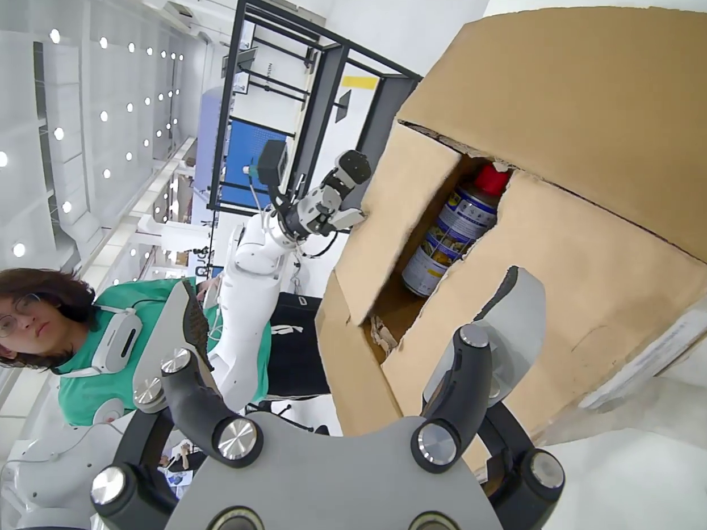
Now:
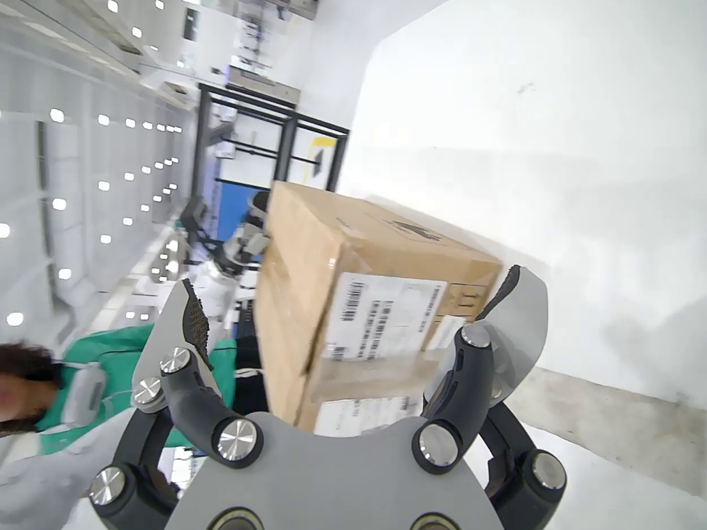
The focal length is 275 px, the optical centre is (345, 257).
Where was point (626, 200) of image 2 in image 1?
out of view
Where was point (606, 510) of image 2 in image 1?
out of view
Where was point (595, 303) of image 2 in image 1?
out of view
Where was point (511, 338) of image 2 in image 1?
moved
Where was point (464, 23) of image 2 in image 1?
out of view
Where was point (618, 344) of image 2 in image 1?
out of view
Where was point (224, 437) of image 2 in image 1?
on the gripper
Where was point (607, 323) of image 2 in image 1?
out of view
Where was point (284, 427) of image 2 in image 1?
on the gripper
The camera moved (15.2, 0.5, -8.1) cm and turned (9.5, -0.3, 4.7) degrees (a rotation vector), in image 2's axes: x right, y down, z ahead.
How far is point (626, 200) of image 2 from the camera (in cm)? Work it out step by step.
Match in image 1: out of view, so can't triangulate
Estimated depth ≈ 16.1 cm
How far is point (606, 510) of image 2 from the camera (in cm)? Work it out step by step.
Match in image 1: out of view, so can't triangulate
Estimated depth ≈ 14.8 cm
